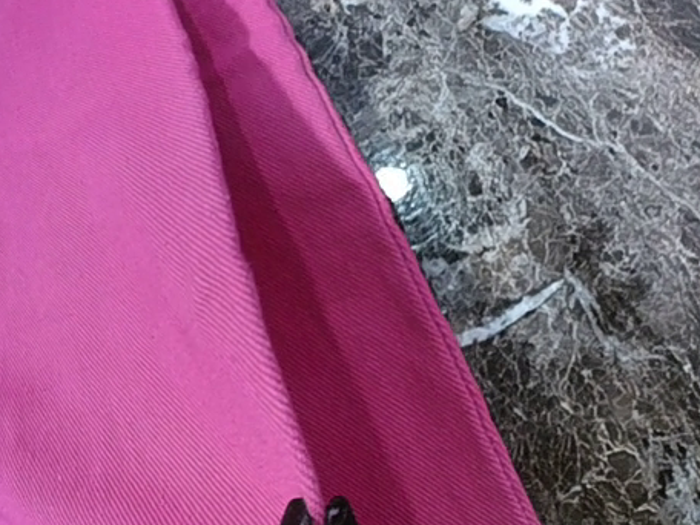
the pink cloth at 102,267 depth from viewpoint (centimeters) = 16
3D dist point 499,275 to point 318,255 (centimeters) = 5
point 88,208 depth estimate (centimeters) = 17
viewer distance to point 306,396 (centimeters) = 13
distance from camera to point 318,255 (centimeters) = 15
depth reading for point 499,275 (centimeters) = 14
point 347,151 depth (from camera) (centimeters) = 16
